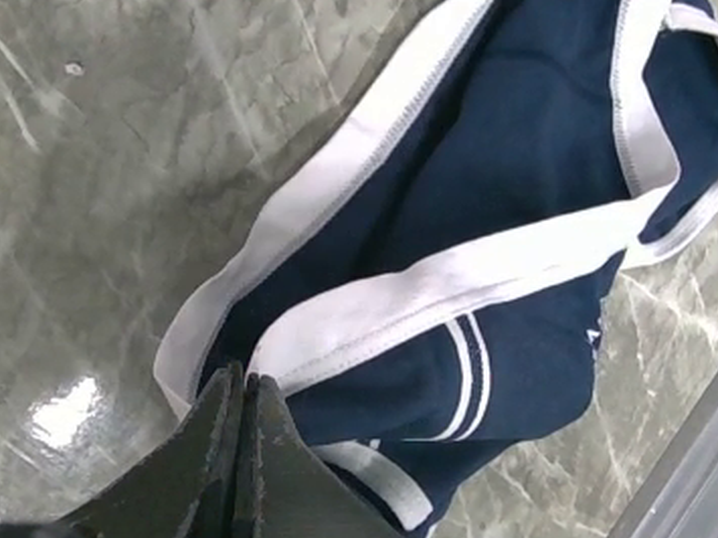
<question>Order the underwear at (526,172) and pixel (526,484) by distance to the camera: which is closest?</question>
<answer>underwear at (526,172)</answer>
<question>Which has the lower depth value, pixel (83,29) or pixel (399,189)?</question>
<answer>pixel (83,29)</answer>
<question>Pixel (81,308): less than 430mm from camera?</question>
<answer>Yes</answer>
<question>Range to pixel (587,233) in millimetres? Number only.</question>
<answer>209</answer>
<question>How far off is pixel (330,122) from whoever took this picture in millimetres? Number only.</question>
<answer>231</answer>
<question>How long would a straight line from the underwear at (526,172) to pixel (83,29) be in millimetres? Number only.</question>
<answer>126</answer>
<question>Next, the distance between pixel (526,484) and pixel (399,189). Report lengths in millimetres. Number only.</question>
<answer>123</answer>
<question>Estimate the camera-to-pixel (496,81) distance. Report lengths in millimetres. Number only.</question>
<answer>234</answer>
